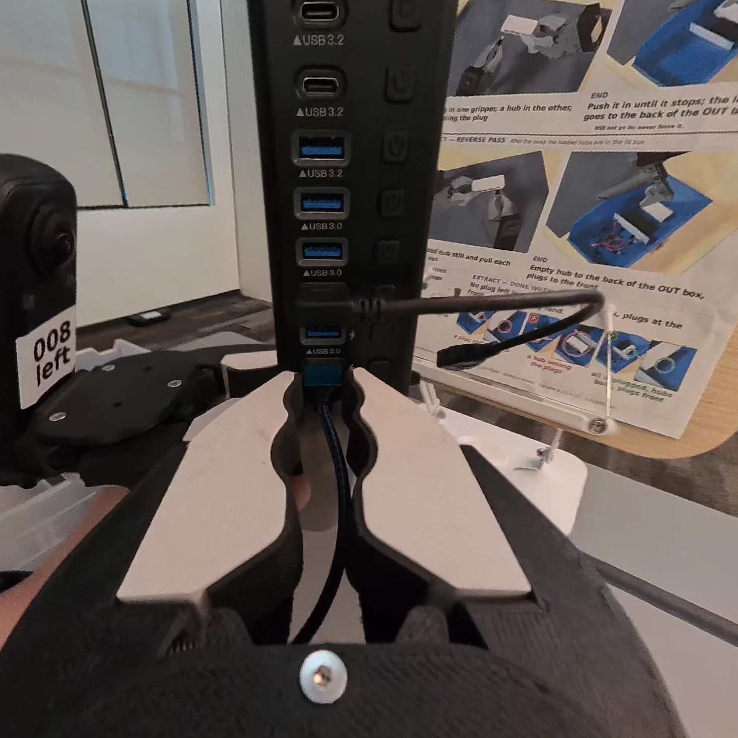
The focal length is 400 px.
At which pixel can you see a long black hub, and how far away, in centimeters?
(347, 131), 11.4 centimeters

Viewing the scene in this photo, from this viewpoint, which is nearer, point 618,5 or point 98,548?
point 98,548

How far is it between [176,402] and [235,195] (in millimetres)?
3631

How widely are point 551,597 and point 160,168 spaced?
344.8 cm

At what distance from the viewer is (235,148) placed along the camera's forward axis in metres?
3.16

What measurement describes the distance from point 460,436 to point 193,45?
11.528ft

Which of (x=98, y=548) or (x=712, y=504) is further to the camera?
(x=712, y=504)

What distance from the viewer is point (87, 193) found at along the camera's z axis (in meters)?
2.43

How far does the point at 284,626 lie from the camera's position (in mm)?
269

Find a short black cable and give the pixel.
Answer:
(471, 308)

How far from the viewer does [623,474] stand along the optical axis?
1.70m

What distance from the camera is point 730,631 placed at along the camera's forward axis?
327mm

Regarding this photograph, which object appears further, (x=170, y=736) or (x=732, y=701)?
(x=732, y=701)

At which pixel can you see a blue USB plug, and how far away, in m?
[322, 371], 0.142 m

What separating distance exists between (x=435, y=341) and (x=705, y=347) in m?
0.19

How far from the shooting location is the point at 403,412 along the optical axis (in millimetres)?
107

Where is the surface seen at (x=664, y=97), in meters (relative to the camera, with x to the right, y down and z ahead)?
(0.201, -0.186, 0.317)

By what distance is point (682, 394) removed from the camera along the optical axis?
0.31 m

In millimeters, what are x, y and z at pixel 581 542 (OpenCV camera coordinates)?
(200, 168, 391)

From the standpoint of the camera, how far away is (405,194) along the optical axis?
4.84 inches
